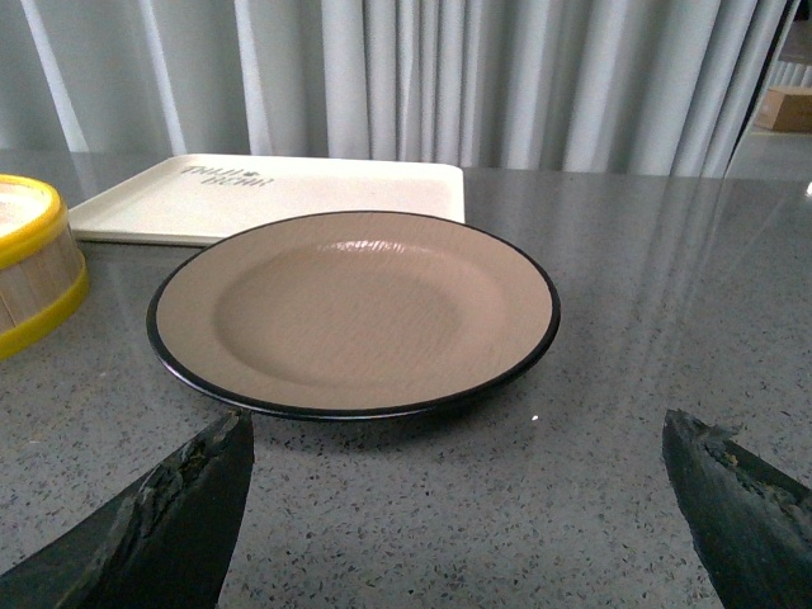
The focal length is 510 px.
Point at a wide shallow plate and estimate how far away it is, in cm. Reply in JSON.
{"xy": [350, 314], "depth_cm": 32.8}
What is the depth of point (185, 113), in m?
0.687
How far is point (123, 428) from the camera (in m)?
0.259
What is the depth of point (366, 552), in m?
0.200
